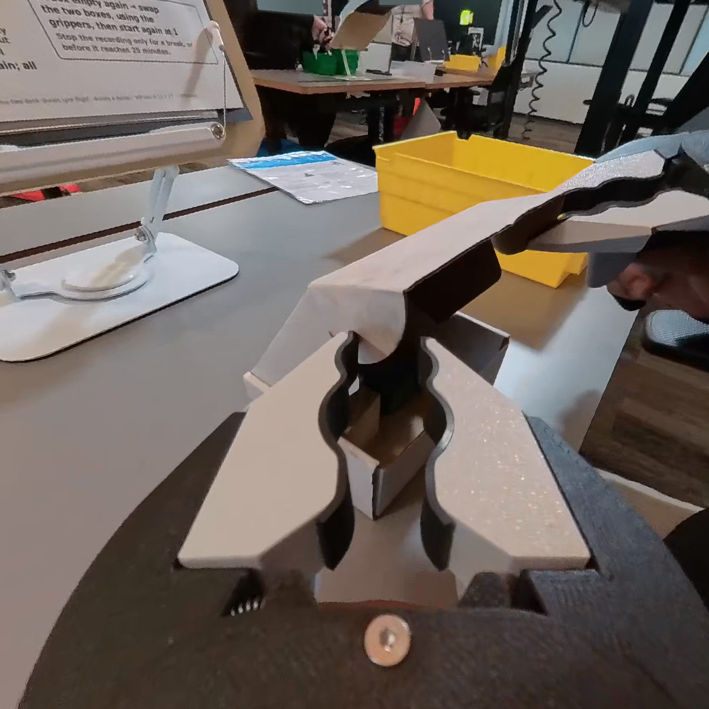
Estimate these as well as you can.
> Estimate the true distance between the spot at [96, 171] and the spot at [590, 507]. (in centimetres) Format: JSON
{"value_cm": 36.7}
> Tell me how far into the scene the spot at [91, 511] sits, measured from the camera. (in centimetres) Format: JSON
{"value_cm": 23.1}
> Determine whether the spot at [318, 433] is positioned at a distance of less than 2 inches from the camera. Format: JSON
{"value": false}
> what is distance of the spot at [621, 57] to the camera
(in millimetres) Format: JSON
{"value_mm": 1319}
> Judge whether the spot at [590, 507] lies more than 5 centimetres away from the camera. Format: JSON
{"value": true}
